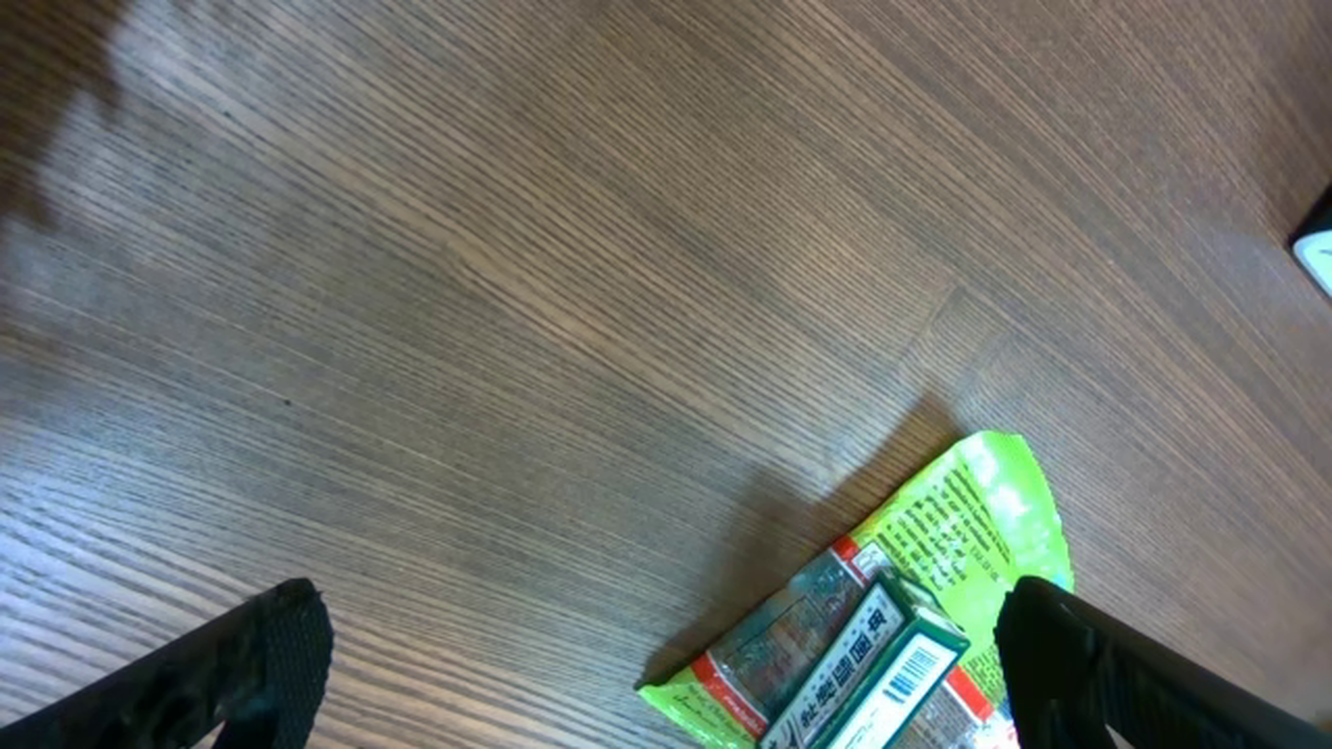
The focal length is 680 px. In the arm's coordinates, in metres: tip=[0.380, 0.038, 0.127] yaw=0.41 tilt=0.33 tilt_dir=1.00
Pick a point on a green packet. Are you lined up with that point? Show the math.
Green packet: pixel (964, 529)
Spot straight below the gripper: (550, 365)
Error right in the image ≈ 0.159 m
Error up in the image ≈ -0.073 m
Image right, in the arm's axes = (cos(yaw), sin(yaw)) = (cos(0.41), sin(0.41)) = (0.917, 0.399)
Image up, in the arm's axes = (-sin(yaw), cos(yaw)) = (-0.399, 0.917)
Move = error right × image right + error up × image up = 0.159 × (0.917, 0.399) + (-0.073) × (-0.399, 0.917) = (0.175, -0.003) m
New position = tip + move = (0.380, 0.038) + (0.175, -0.003) = (0.555, 0.035) m
Distance to move = √(0.175² + (-0.003)²) = 0.175 m
Lined up (within 0.02 m)? 0.175 ≥ 0.02, so no
